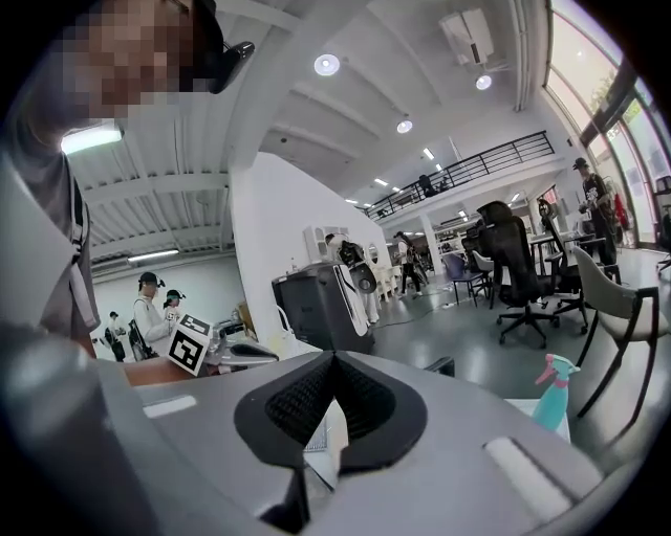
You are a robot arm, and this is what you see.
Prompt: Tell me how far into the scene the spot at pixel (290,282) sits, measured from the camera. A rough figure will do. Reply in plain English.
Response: Maybe 1.4 m.

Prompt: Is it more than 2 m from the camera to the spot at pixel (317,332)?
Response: no

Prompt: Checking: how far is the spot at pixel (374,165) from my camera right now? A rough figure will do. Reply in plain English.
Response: 5.8 m or so.

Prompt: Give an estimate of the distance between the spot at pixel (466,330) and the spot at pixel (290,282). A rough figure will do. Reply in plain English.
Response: Somewhere around 1.9 m.

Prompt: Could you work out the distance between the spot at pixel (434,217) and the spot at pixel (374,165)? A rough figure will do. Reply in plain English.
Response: About 3.2 m, straight-line.

